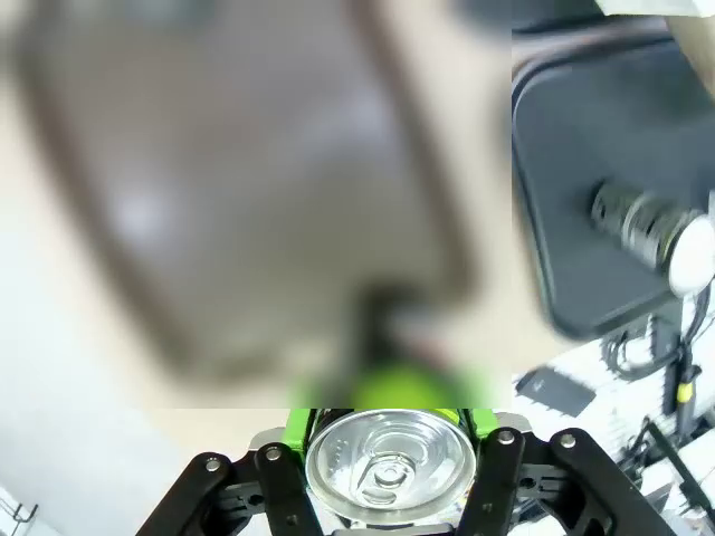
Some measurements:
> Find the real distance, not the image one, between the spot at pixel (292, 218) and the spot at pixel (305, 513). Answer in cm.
24.9 cm
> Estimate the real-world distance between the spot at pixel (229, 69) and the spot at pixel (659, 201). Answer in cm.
It's about 32.0 cm.
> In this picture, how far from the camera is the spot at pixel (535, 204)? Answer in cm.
Approximately 30.1 cm.
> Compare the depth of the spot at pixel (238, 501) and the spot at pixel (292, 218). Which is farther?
Farther: the spot at pixel (292, 218)
